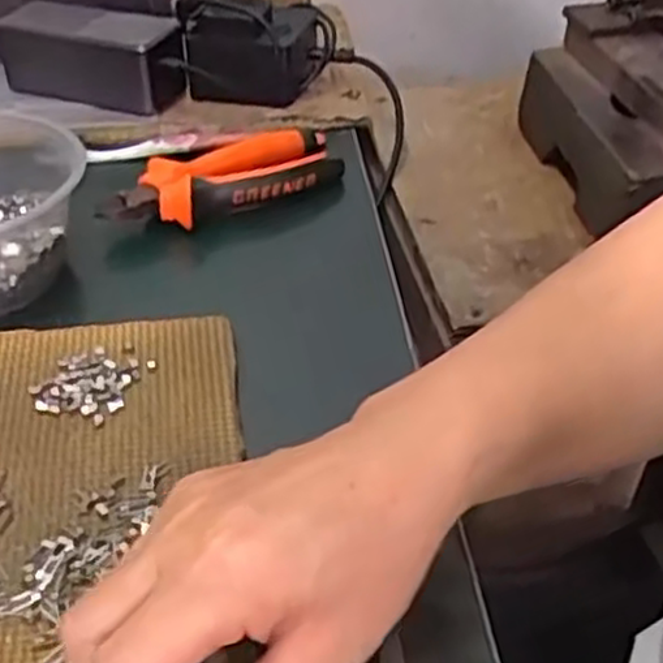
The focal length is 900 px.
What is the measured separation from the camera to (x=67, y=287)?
0.51 metres

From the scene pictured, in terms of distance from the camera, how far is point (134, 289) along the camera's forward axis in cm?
52.7

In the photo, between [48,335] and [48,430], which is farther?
[48,335]

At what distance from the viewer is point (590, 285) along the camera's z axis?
0.35 m

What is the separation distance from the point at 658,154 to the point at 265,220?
220mm

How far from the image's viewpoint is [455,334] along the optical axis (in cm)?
49.3

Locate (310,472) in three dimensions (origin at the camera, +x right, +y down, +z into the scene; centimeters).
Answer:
(-0.7, 4.2, 26.4)

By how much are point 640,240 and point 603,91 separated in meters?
0.23

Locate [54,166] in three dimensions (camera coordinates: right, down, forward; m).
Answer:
(-0.181, -0.106, 0.580)

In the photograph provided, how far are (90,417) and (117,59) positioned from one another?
311mm

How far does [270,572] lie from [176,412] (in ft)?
0.54

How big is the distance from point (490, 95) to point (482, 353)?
427mm

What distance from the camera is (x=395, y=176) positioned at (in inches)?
24.01

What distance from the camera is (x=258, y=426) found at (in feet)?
1.94

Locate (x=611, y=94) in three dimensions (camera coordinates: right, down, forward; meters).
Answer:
(0.166, -0.140, 0.577)

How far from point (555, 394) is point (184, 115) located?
0.40 m

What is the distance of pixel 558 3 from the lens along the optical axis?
802mm

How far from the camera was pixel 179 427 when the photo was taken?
1.257ft

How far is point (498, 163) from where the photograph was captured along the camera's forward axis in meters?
0.63
